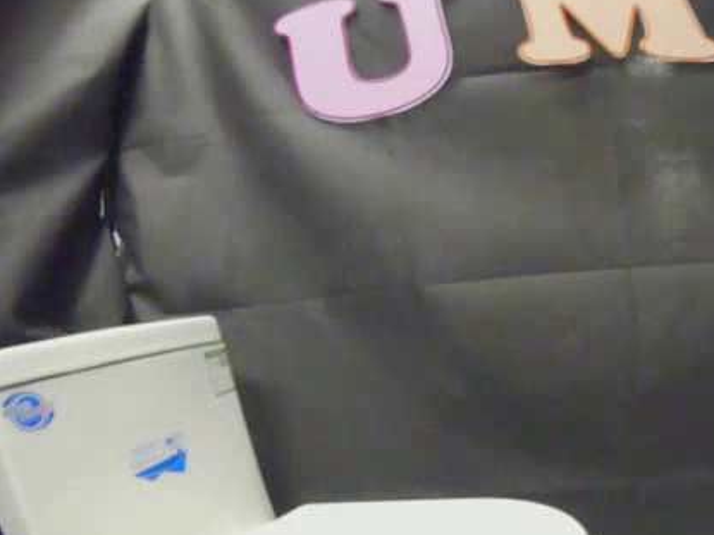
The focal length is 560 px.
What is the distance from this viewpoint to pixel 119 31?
0.987 metres

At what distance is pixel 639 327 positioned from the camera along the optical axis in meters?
0.752

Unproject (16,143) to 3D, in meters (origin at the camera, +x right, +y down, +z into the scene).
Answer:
(-0.570, -0.277, 0.802)

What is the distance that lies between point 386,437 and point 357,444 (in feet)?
0.174

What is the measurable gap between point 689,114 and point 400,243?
51.6 cm

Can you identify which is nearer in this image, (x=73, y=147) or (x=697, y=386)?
(x=697, y=386)

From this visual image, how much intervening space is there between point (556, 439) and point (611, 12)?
0.808 m

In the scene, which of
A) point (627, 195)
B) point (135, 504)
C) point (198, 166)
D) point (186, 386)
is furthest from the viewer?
point (198, 166)

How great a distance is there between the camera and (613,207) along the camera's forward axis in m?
0.775

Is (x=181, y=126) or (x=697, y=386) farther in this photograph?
(x=181, y=126)

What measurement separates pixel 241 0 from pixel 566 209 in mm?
791

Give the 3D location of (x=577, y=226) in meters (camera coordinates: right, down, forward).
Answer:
(0.316, -0.081, 0.788)

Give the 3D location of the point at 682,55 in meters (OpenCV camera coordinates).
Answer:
(0.486, -0.434, 0.751)

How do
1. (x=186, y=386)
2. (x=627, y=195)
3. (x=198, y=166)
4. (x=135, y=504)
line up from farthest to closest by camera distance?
(x=198, y=166) → (x=627, y=195) → (x=186, y=386) → (x=135, y=504)

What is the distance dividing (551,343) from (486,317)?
4.21 inches

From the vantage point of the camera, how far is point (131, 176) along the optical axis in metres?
1.011

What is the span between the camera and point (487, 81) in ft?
2.737

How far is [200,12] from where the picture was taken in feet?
3.393

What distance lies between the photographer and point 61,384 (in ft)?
1.770

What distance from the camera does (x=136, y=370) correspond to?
63.2 centimetres

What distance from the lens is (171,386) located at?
0.669m

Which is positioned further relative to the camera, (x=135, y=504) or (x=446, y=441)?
(x=446, y=441)

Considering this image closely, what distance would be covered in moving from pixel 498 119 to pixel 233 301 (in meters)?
0.542
